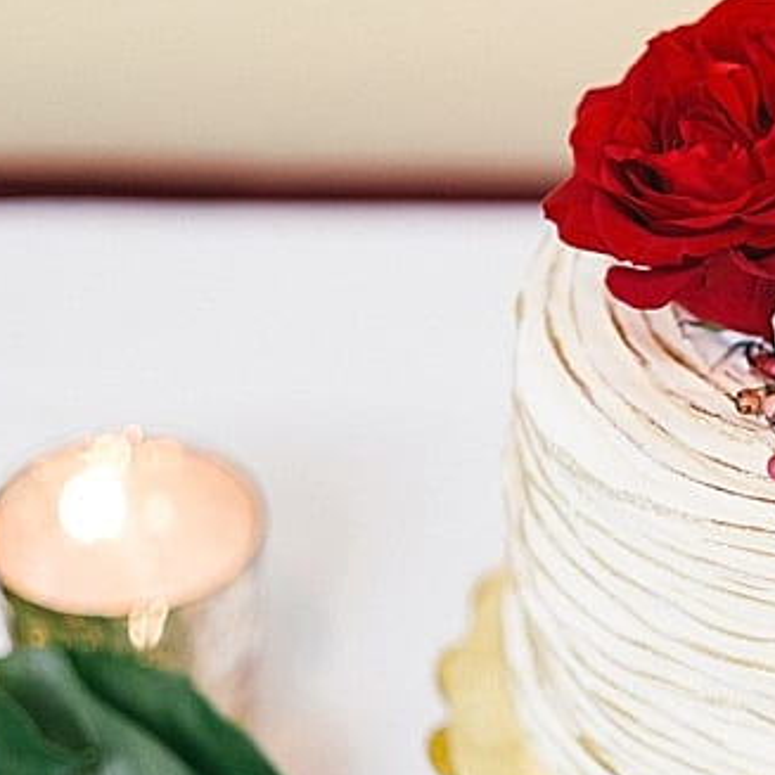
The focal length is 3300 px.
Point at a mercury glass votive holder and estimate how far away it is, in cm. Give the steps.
Position in the image: (136, 558)
Edges: (3, 487), (259, 624)
Span in the image = √((259 − 3)² + (624 − 487)²) = 290 px
Real span ≈ 7.1 cm
Depth = focal length × real span / span in the image = 3300 × 7.1 / 290 = 80.8 cm
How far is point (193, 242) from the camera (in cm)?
91.6
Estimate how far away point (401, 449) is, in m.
0.874
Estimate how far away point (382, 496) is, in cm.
86.1
